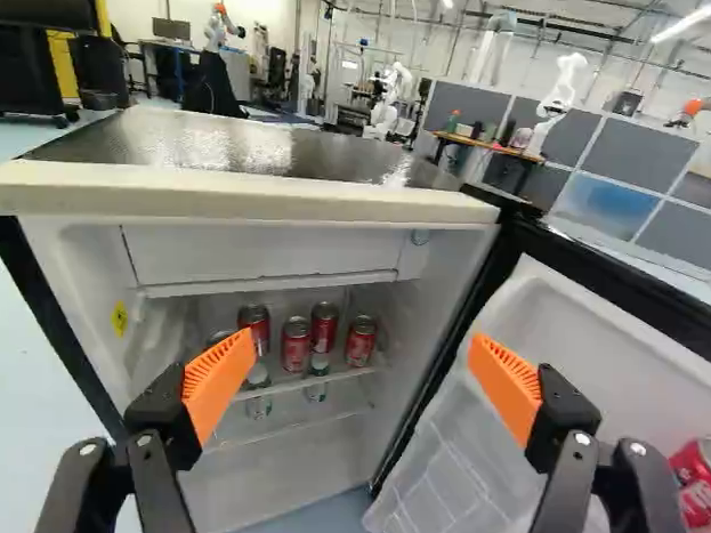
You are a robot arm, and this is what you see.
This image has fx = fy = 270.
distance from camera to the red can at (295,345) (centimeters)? 49.3 cm
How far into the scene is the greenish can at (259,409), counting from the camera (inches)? 23.6 in
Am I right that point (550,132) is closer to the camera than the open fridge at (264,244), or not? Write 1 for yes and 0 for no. 0
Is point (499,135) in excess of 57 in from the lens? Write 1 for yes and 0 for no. 1
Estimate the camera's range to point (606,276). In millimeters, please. 236 mm
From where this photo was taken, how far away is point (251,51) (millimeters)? 5573 mm
